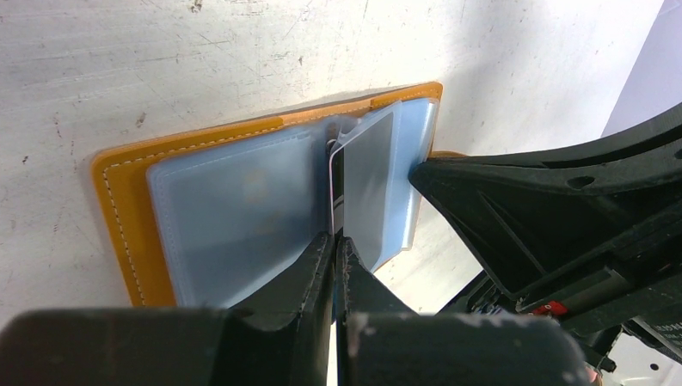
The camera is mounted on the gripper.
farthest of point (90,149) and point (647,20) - point (647,20)
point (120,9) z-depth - 9 centimetres
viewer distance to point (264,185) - 13 centimetres
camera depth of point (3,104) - 8 centimetres
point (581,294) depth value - 15 centimetres
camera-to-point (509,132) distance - 29 centimetres
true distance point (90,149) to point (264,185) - 5 centimetres
